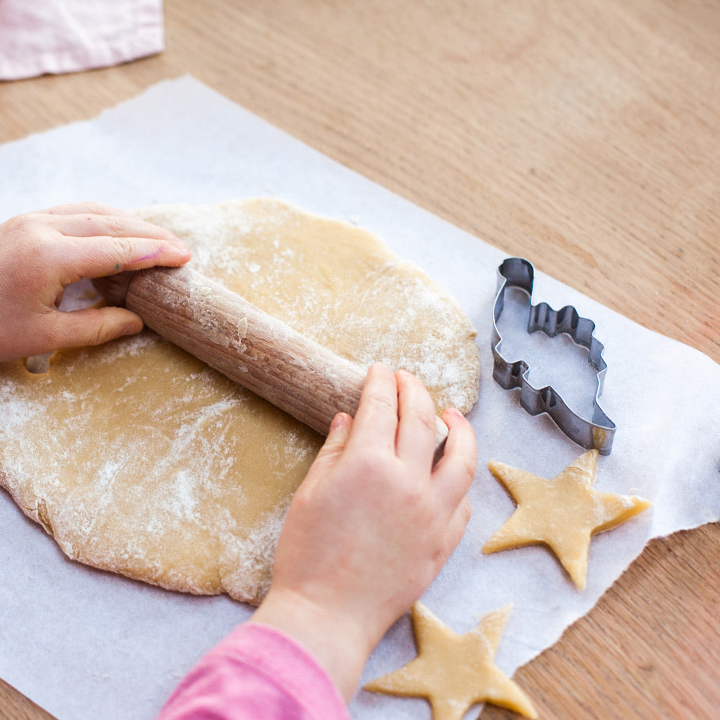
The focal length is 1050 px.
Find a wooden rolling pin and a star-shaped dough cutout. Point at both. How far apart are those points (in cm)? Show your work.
Wooden rolling pin: at (243, 344), depth ≈ 45.4 cm
Star-shaped dough cutout: at (560, 512), depth ≈ 44.0 cm
Offset across the image ≈ 15.2 cm
Depth offset = 45.4 − 44.0 = 1.4 cm
Total distance = √(offset across the image² + depth offset²) = √(15.2² + 1.4²) = 15.3 cm
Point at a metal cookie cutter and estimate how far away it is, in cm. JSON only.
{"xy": [520, 367], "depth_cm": 47.2}
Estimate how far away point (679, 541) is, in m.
0.441
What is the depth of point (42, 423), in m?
0.470
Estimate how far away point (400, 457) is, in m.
0.411
